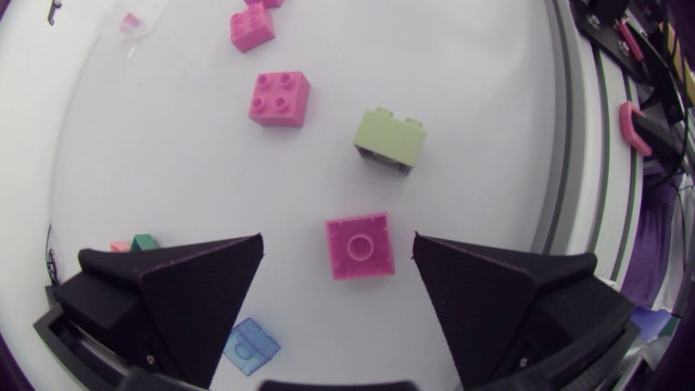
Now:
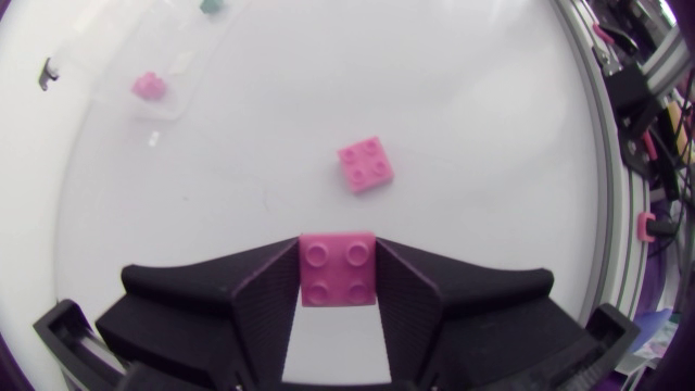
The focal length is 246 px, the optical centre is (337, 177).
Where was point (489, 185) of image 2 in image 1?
[373, 35]
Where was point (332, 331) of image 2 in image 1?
[202, 175]
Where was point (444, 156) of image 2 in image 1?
[328, 15]
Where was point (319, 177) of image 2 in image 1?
[222, 45]
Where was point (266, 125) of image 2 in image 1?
[201, 20]
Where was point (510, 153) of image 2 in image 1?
[409, 11]
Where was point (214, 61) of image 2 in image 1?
out of view
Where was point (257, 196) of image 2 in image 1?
[181, 68]
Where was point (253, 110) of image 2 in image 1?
[196, 12]
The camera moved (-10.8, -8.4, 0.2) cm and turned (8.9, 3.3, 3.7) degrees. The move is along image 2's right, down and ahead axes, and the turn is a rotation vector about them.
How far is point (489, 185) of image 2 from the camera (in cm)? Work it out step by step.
Same point in image 1: (373, 35)
Lens distortion: too large to triangulate
Estimated depth ≈ 16.7 cm
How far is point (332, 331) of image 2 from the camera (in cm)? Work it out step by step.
Same point in image 1: (202, 175)
Lens distortion: too large to triangulate
Estimated depth ≈ 15.8 cm
